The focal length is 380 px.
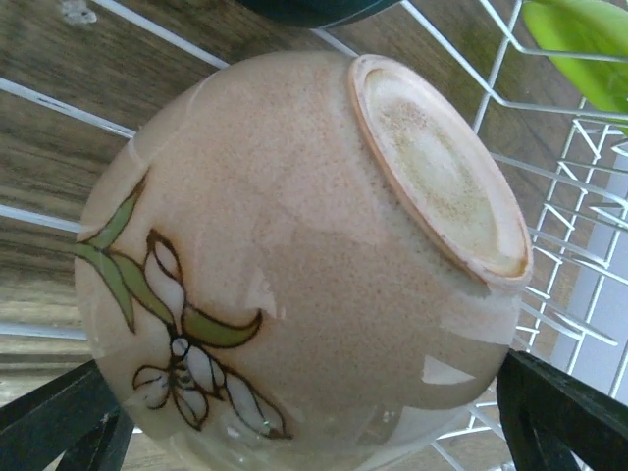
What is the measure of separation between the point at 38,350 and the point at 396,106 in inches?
5.10

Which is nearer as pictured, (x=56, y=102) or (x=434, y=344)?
(x=434, y=344)

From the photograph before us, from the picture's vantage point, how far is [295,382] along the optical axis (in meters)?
0.064

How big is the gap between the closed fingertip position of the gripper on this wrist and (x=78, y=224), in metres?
0.088

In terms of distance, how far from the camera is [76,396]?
0.232 ft

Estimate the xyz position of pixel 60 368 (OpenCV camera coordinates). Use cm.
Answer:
(-8.4, 4.4, 12.6)

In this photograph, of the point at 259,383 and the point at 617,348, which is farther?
the point at 617,348

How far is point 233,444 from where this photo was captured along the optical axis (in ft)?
0.224

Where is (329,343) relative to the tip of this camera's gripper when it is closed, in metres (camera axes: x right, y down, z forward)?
(0.001, -0.017, -0.032)

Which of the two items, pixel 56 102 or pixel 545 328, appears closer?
pixel 56 102

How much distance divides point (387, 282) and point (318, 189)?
0.75 inches

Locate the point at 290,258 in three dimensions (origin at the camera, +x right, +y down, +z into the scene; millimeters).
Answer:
(-3, 4, 62)

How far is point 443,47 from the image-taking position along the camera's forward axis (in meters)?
0.206

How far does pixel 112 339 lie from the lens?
6.9 centimetres

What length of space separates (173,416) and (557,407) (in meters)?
0.071

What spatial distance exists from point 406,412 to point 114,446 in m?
0.064

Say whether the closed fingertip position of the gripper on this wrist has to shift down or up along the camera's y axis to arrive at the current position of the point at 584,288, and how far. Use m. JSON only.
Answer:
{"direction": "down", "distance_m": 0.027}

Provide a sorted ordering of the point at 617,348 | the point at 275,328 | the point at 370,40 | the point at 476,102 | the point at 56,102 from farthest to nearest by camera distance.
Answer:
the point at 617,348, the point at 476,102, the point at 370,40, the point at 56,102, the point at 275,328

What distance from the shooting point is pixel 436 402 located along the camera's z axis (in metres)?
0.071

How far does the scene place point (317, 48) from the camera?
0.158 metres

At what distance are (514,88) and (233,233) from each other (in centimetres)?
26.5

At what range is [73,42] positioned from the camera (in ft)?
0.360

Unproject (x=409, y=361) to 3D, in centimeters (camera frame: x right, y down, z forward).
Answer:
(1.7, 2.2, 6.7)

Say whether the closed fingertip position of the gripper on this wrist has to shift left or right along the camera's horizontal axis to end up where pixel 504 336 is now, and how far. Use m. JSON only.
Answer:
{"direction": "right", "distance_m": 0.038}

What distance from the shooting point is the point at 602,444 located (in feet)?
0.200

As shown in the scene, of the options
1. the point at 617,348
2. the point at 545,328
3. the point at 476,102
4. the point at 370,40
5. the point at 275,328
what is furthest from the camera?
the point at 617,348

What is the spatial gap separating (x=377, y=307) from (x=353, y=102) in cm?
3.6
